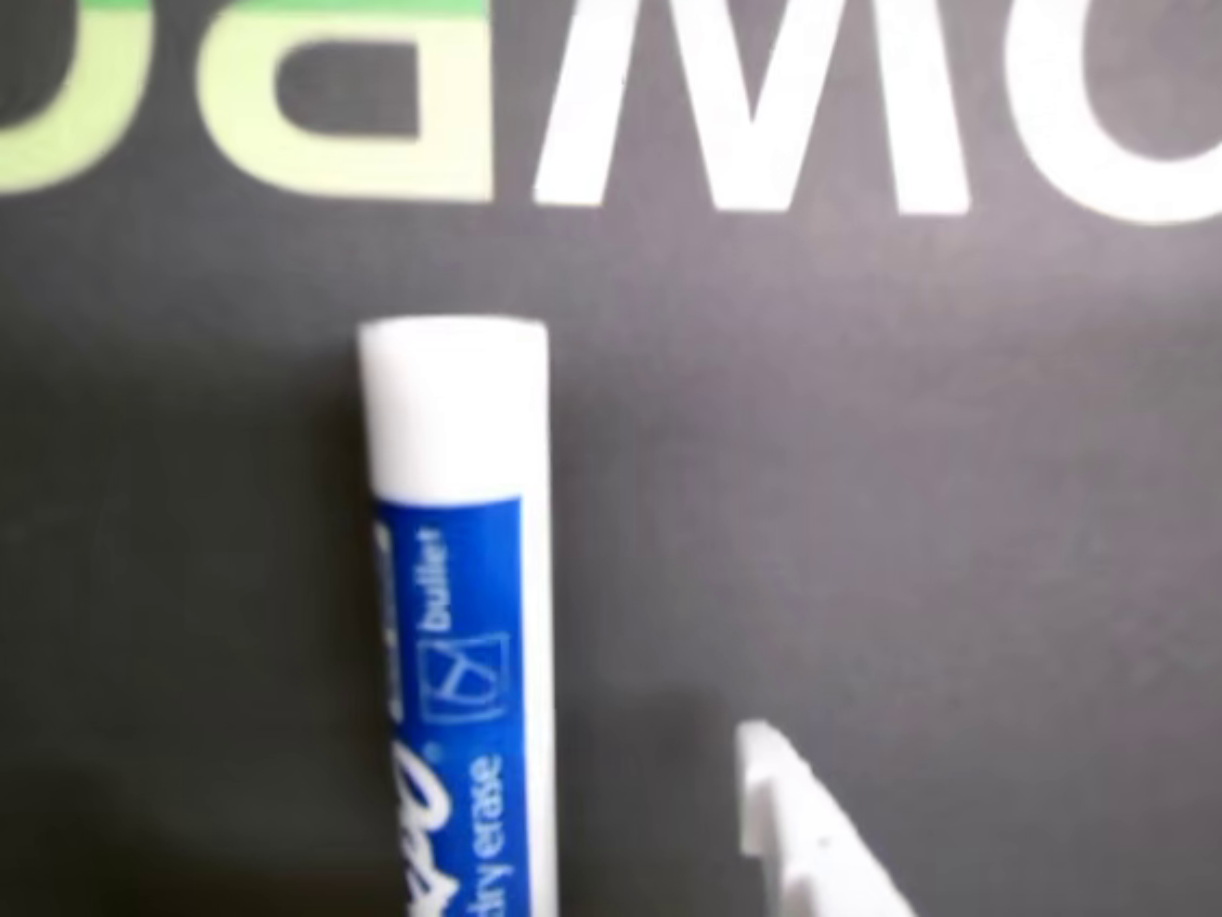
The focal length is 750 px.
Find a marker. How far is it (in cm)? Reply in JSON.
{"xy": [456, 384], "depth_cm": 7.4}
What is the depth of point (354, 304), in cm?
9.1
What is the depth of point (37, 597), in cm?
9.6
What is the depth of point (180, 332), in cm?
9.1
